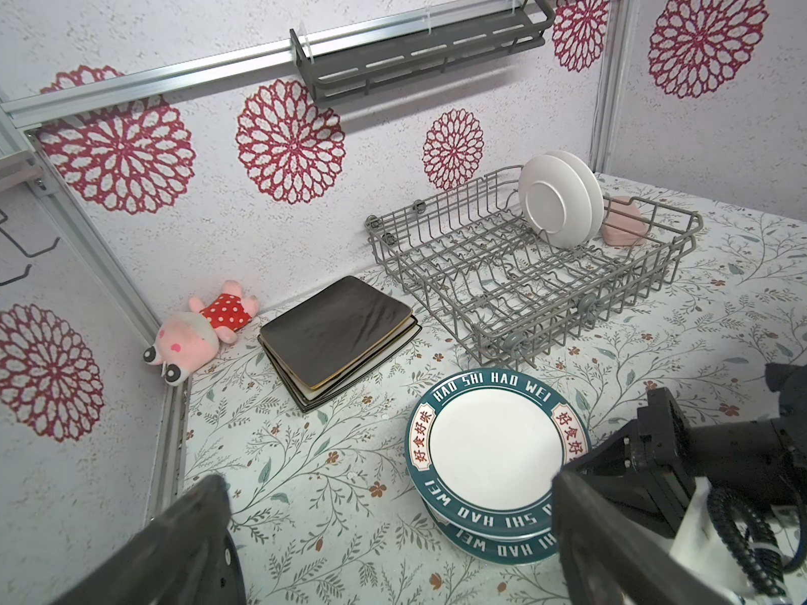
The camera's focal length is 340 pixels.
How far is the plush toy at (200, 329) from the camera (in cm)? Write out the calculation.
Real span ≈ 8.9 cm
Edges: (184, 311), (218, 349)
Span in pixels = √((218 - 184)² + (349 - 311)²) = 51 px
Distance = focal length · real span / span in pixels = 340 · 8.9 / 51 = 59.3 cm
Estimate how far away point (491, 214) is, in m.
0.866
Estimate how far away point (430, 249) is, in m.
0.801
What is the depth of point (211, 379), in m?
0.602
